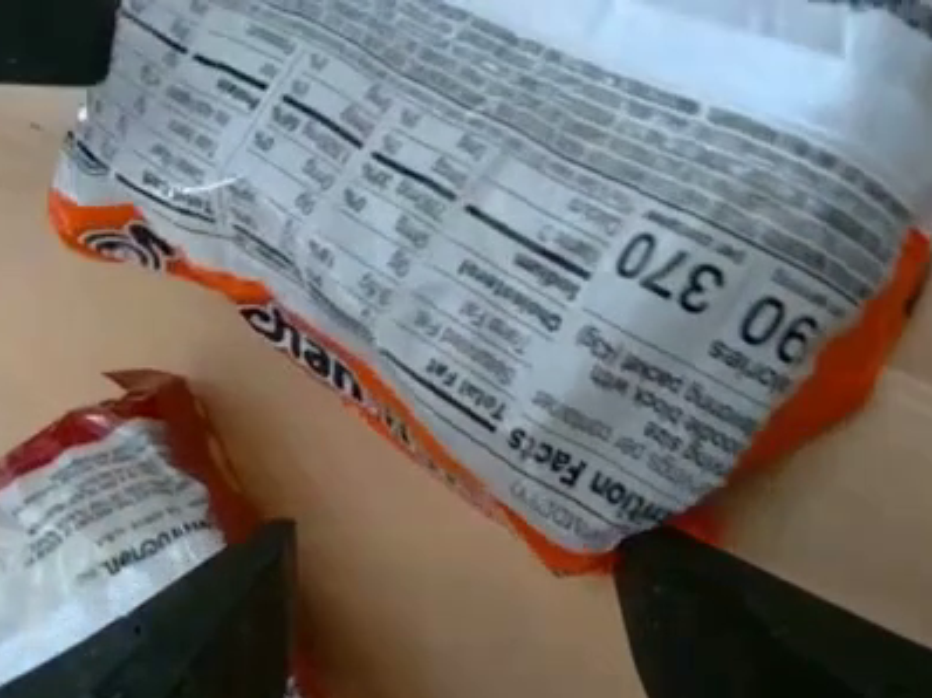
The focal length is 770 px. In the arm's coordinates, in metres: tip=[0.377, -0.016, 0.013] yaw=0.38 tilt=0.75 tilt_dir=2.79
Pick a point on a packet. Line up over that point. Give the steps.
Packet: pixel (570, 219)
Spot straight below the gripper: (536, 546)
Error right in the picture ~ 0.022 m
Error up in the picture ~ 0.041 m
Picture right, in the arm's axes = (cos(yaw), sin(yaw)) = (cos(0.38), sin(0.38)) = (0.929, 0.371)
Picture up, in the arm's axes = (-sin(yaw), cos(yaw)) = (-0.371, 0.929)
Move = error right * picture right + error up * picture up = 0.022 * (0.929, 0.371) + 0.041 * (-0.371, 0.929) = (0.005, 0.046) m
Target = tip + move = (0.377, -0.016) + (0.005, 0.046) = (0.382, 0.030) m
Length of the move = sqrt(0.005**2 + 0.046**2) = 0.046 m
Lined up before moving (within 0.02 m)? 0.046 >= 0.02, so no
